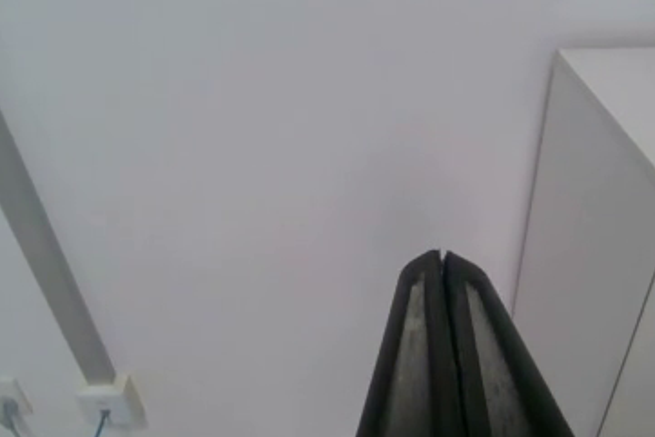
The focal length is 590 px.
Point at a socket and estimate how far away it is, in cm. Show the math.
Position in the image: (115, 398)
Edges: (86, 415), (138, 399)
Span in the image = √((138 − 86)² + (415 − 399)²) = 54 px
True span ≈ 6.6 cm
Depth = focal length × true span ÷ span in the image = 590 × 6.6 ÷ 54 = 72.1 cm
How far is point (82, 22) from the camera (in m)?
0.46
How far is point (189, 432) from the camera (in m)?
0.76
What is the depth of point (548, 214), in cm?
52.2
